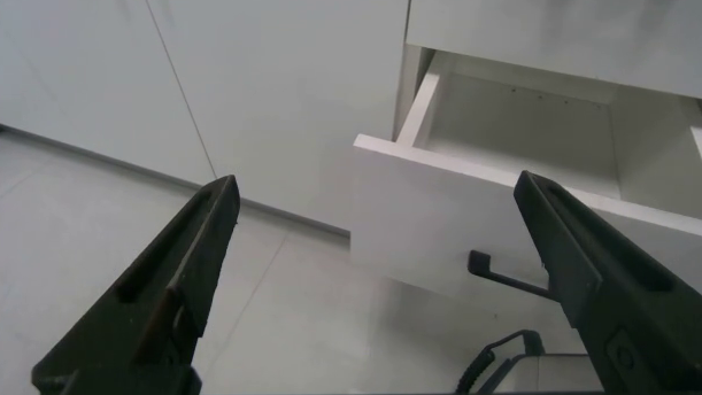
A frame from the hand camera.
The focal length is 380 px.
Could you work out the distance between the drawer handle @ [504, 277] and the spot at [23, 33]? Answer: roughly 860 mm
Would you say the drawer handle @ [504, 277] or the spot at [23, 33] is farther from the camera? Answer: the spot at [23, 33]
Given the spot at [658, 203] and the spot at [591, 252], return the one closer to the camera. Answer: the spot at [591, 252]
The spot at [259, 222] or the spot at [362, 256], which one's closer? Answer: the spot at [362, 256]
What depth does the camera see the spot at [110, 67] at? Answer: roughly 646 mm
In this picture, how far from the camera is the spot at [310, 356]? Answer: roughly 710 mm
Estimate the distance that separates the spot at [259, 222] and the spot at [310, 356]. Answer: roughly 332 mm
